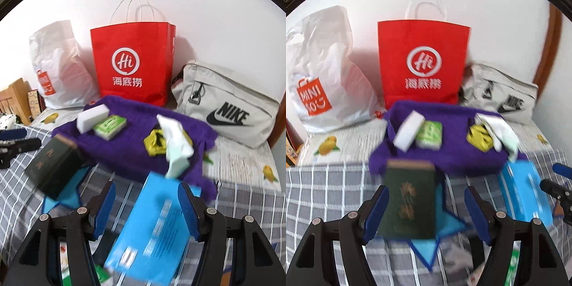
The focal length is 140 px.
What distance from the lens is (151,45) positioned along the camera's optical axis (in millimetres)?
278

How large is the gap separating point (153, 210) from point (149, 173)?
6.0cm

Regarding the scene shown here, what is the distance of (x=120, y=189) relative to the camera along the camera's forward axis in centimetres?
24.5

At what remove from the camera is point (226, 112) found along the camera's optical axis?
29.9cm

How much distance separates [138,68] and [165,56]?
0.084m

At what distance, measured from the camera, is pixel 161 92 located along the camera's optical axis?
0.371 metres

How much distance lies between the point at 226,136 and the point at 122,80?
1.134 feet

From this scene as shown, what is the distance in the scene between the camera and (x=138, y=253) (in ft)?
0.403

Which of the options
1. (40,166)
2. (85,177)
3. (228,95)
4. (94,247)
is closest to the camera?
(94,247)

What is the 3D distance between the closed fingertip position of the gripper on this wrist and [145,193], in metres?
0.063

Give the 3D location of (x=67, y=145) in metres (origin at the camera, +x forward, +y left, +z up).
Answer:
(0.241, 0.150, -0.004)

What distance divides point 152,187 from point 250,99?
34.6 cm

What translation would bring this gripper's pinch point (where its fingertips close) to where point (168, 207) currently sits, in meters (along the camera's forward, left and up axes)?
(0.037, -0.029, -0.043)

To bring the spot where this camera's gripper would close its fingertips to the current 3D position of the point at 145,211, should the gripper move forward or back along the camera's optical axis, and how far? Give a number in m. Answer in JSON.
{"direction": "forward", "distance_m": 0.036}

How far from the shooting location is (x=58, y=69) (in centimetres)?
30.6

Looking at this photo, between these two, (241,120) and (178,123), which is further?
(241,120)

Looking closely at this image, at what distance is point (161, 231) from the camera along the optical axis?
0.466 feet

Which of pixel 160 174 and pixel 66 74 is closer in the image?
pixel 160 174

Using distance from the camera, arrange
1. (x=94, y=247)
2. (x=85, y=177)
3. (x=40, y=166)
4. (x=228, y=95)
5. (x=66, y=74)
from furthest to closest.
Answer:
(x=66, y=74), (x=228, y=95), (x=85, y=177), (x=40, y=166), (x=94, y=247)

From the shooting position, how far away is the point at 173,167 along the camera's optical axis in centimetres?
21.9

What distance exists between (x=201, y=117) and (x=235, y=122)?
0.097 meters

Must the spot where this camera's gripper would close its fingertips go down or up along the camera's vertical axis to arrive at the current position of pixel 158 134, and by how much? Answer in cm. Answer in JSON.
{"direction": "up", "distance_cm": 6.2}

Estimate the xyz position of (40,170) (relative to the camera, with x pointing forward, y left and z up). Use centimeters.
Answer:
(19.9, 19.4, -4.8)

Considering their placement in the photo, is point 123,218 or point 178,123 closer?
point 123,218

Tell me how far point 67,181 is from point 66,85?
30.0 centimetres

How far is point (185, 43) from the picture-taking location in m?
0.343

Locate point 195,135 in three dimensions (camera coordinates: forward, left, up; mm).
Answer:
(318, -130, 20)
